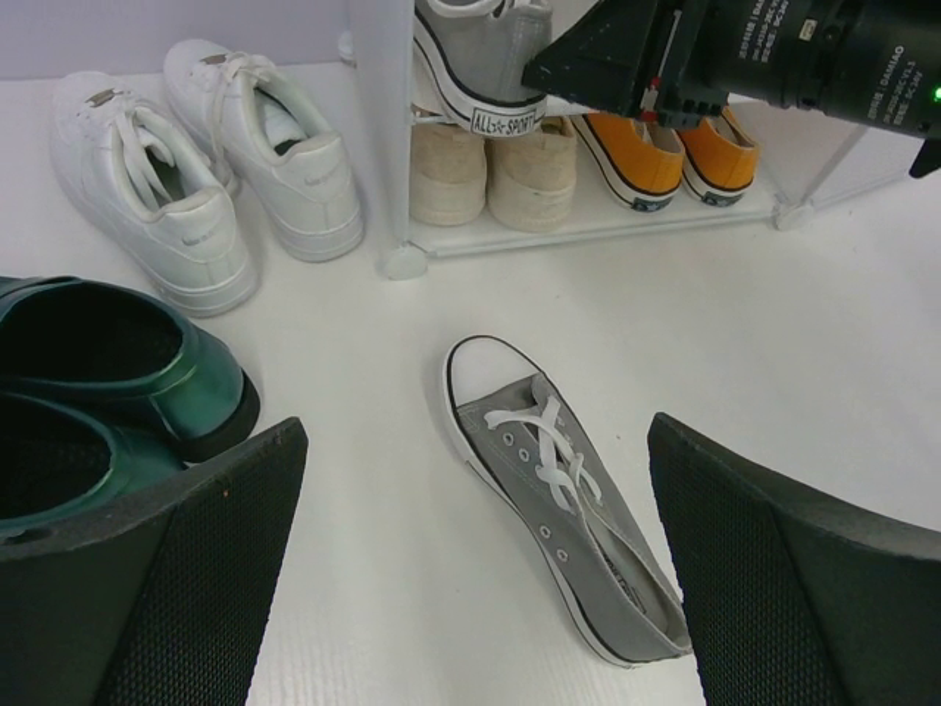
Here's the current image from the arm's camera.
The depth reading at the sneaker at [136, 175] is 0.409 m.
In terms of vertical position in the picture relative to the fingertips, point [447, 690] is further down.
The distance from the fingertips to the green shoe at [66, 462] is 0.332 m.
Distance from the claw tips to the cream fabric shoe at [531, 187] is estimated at 0.383 m.
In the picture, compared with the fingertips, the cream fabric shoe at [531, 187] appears higher.
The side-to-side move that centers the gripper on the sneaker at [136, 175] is 0.244 m to the left.
